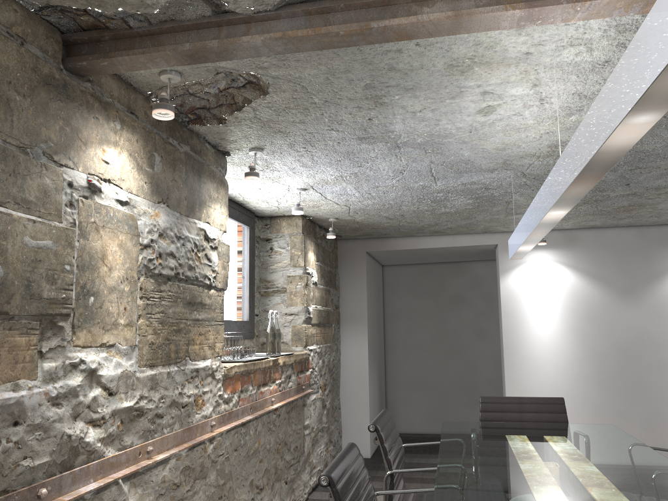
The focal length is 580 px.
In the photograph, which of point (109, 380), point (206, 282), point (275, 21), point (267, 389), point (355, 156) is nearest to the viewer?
point (275, 21)

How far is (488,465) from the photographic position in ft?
7.38

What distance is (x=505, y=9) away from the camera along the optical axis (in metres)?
1.51

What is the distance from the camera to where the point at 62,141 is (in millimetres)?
1739

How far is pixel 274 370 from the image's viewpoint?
3650mm

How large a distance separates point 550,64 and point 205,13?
1185 millimetres

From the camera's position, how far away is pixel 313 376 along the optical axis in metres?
4.63

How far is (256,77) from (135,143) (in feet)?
1.68

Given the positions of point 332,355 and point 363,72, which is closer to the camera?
point 363,72

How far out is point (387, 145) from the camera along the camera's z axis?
114 inches

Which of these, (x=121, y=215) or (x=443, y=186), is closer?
(x=121, y=215)

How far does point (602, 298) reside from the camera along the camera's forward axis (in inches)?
211

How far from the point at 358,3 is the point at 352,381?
4.55 metres

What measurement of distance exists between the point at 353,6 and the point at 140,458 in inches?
64.7

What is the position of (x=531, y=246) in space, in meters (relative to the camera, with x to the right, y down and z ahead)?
(0.96, -0.02, 2.81)

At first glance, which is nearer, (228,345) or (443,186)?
(228,345)

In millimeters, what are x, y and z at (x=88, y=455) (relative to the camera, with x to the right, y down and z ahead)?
(-753, 627, 1774)

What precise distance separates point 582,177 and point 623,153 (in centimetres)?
21

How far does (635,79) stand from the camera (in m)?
1.01

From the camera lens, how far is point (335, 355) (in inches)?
217

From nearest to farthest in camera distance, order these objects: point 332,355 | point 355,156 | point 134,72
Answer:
point 134,72 < point 355,156 < point 332,355

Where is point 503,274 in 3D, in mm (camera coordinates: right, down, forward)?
(1626, 229, 5556)

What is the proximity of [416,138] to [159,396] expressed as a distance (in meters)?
1.64
